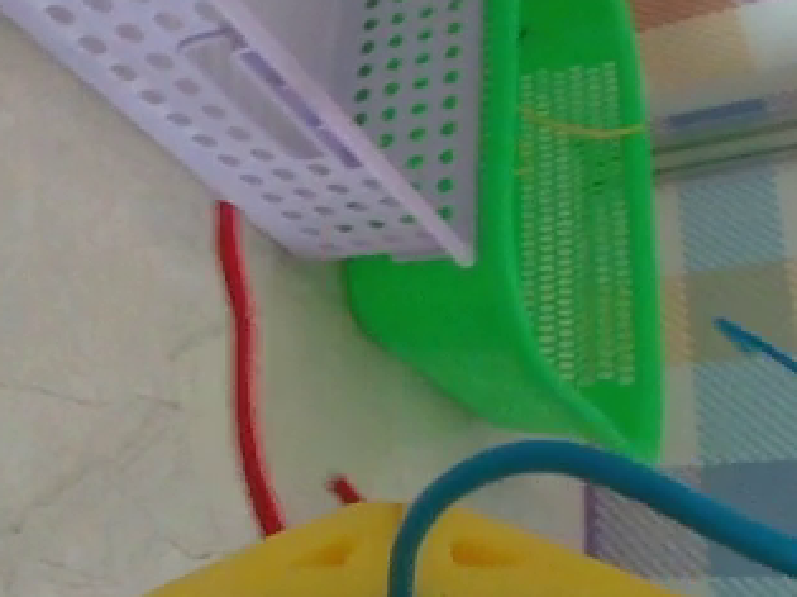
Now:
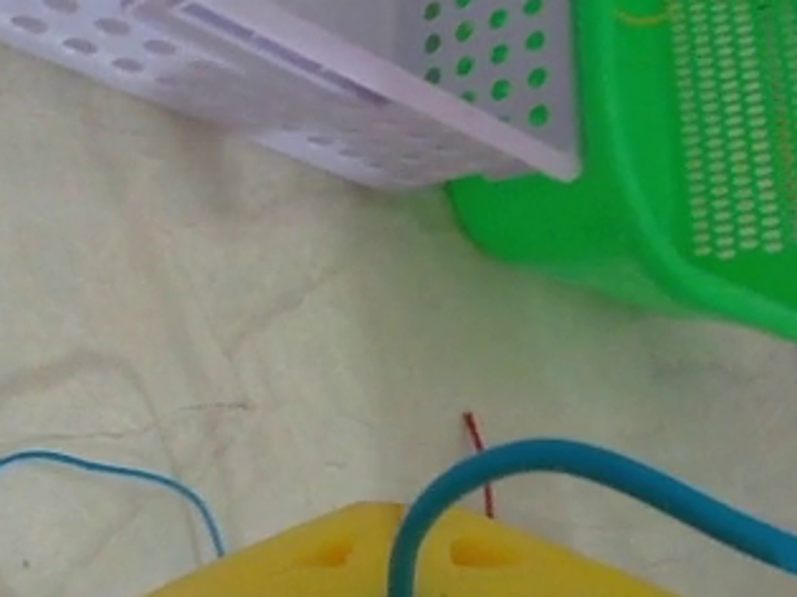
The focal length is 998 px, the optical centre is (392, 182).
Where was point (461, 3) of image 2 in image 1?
[386, 117]
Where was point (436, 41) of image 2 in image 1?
hidden
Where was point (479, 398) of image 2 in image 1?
[346, 462]
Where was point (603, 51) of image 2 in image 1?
[503, 171]
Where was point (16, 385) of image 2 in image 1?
[18, 337]
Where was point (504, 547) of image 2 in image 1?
on the gripper
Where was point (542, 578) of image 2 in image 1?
on the gripper
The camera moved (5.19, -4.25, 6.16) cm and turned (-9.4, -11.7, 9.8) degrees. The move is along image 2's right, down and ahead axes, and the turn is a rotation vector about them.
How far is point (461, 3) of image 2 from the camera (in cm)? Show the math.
Match in image 1: (386, 117)
Lens distortion: small
Corrected for the turn = (386, 117) rotated by (9.4, 11.7, -9.8) degrees = (568, -69)
Parallax in x = 568 - 461 = 107 px
Pixels from centre = 568 - 392 = 176 px
Depth = (focal length × move right - pixels from centre × move ahead) / parallax = (998 × 5.19 - 176 × 6.16) / 107 = (5179.62 - 1084.16) / 107 = 4095.46 / 107 = 38.3 cm
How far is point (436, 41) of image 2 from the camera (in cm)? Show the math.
Match in image 1: hidden, so can't triangulate
Estimated depth ≈ 39.4 cm
